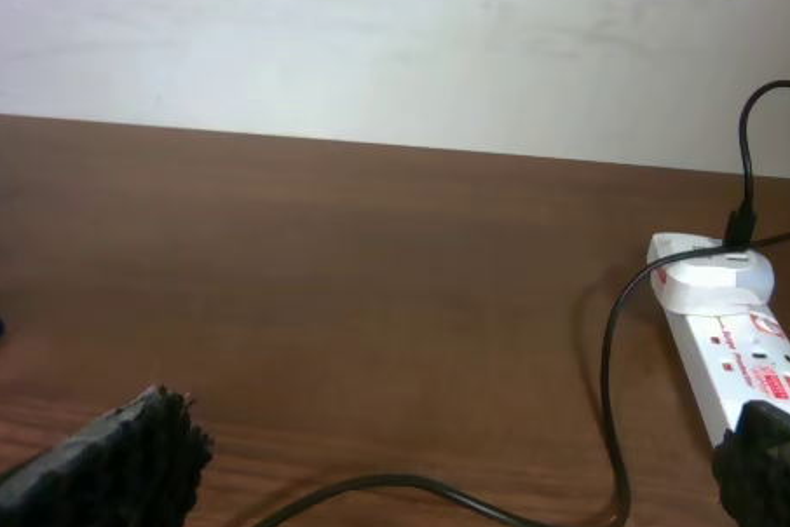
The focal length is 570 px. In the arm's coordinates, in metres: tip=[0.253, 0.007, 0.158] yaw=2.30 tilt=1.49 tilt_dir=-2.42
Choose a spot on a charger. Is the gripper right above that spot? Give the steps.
Charger: pixel (606, 384)
Going straight down, the gripper lands: below the picture
Gap right in the picture ≈ 0.091 m
Gap up in the picture ≈ 0.176 m
Picture right, in the arm's axes = (cos(yaw), sin(yaw)) = (cos(2.30), sin(2.30)) = (-0.666, 0.746)
Picture up, in the arm's axes = (-sin(yaw), cos(yaw)) = (-0.746, -0.666)
Move = gap right × picture right + gap up × picture up = 0.091 × (-0.666, 0.746) + 0.176 × (-0.746, -0.666) = (-0.192, -0.049) m
Target = tip + move = (0.253, 0.007) + (-0.192, -0.049) = (0.061, -0.042) m
Distance to move = √((-0.192)² + (-0.049)²) = 0.198 m
Lined up (within 0.02 m)? 0.198 ≥ 0.02, so no
